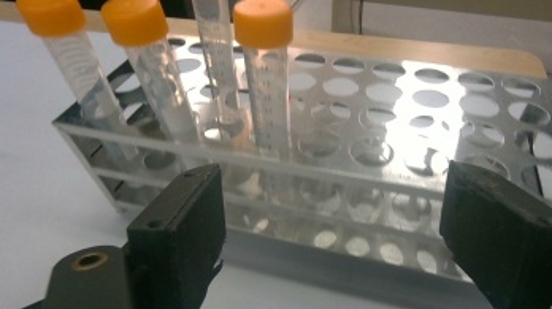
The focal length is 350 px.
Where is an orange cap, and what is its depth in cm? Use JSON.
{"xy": [264, 16], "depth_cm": 11.2}
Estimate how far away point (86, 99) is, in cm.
16.3
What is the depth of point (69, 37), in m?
0.139
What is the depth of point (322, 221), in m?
0.168
